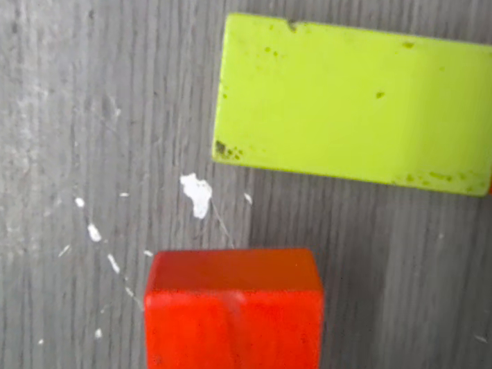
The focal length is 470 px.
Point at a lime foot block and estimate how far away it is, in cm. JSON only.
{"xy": [342, 102], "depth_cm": 9.8}
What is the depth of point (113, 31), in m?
0.111
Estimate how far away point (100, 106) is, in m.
0.115
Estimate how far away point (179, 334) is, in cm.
7.2
